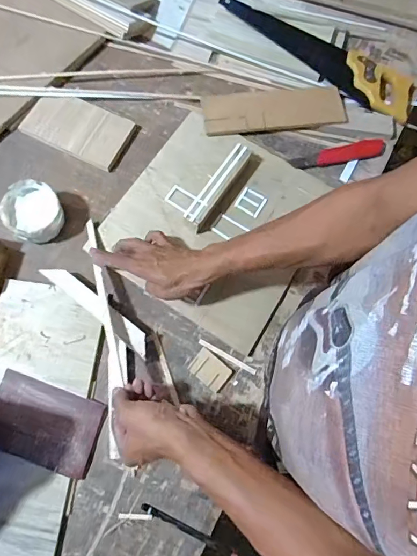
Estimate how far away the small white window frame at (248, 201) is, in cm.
68.3
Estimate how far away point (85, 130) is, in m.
0.715
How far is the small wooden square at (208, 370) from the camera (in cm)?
59.5
